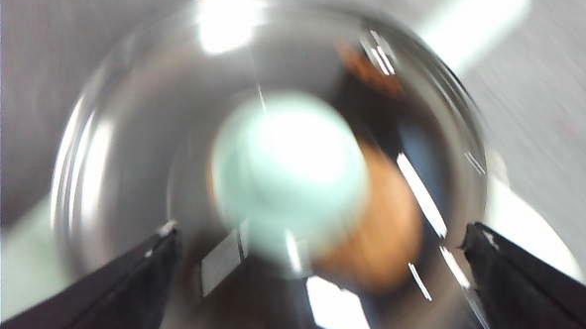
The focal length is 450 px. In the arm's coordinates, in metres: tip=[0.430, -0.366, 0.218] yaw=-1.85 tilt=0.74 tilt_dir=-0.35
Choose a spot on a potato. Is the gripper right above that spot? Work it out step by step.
Potato: at (382, 225)
Going straight down, the gripper lands at: (321, 256)
Error right in the image ≈ 0.023 m
Error up in the image ≈ 0.013 m
Image right, in the arm's axes = (cos(yaw), sin(yaw)) = (cos(-1.85), sin(-1.85)) = (-0.276, -0.961)
Image up, in the arm's axes = (-sin(yaw), cos(yaw)) = (0.961, -0.276)
Move = error right × image right + error up × image up = 0.023 × (-0.276, -0.961) + 0.013 × (0.961, -0.276) = (0.006, -0.026) m
Goal = tip + move = (0.430, -0.366) + (0.006, -0.026) = (0.436, -0.392) m
Length of the move = √(0.006² + (-0.026)²) = 0.027 m
Lined up (within 0.02 m)? 0.027 ≥ 0.02, so no
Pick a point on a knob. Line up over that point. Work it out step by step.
Knob: at (288, 170)
Going straight down, the gripper lands at: (321, 256)
Error right in the image ≈ -0.012 m
Error up in the image ≈ 0.021 m
Image right, in the arm's axes = (cos(yaw), sin(yaw)) = (cos(-1.85), sin(-1.85)) = (-0.276, -0.961)
Image up, in the arm's axes = (-sin(yaw), cos(yaw)) = (0.961, -0.276)
Move = error right × image right + error up × image up = -0.012 × (-0.276, -0.961) + 0.021 × (0.961, -0.276) = (0.023, 0.006) m
Goal = tip + move = (0.430, -0.366) + (0.023, 0.006) = (0.453, -0.360) m
Length of the move = √(0.023² + 0.006²) = 0.024 m
Lined up to begin with (within 0.02 m)? 0.024 ≥ 0.02, so no
